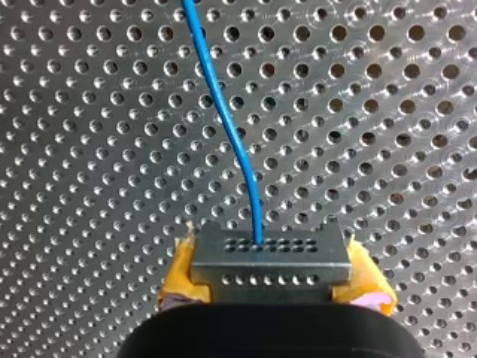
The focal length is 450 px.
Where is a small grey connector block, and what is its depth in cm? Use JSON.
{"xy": [286, 270], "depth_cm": 11.5}
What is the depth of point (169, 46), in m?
0.27
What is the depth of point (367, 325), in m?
0.08
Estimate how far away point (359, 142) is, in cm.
27.2
